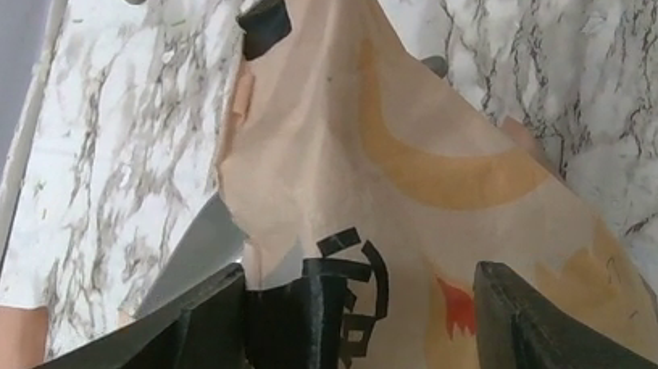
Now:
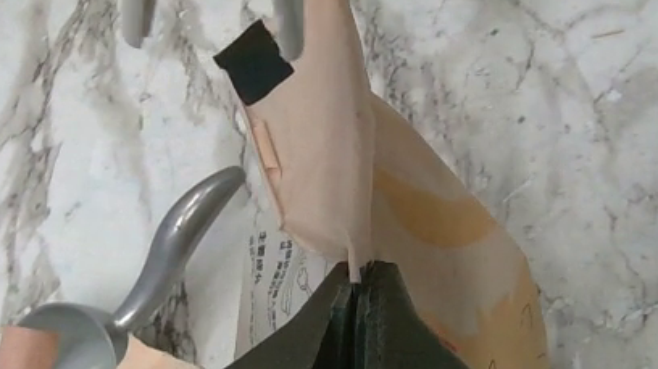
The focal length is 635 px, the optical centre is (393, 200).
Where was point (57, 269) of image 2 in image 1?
hidden
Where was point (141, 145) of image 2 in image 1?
hidden
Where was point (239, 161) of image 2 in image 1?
[443, 49]
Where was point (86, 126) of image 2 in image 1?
out of view
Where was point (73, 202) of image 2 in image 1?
hidden
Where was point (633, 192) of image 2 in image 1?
out of view
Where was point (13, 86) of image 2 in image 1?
out of view
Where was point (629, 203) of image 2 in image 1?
out of view
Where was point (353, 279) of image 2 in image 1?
on the gripper
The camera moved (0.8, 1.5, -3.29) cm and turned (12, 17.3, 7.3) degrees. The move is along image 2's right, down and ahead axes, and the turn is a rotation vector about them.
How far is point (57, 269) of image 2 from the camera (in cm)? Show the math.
Same point in image 1: hidden, so can't triangulate
Depth ~ 35.7 cm
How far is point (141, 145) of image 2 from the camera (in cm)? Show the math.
Same point in image 1: hidden, so can't triangulate
Depth ~ 36.7 cm
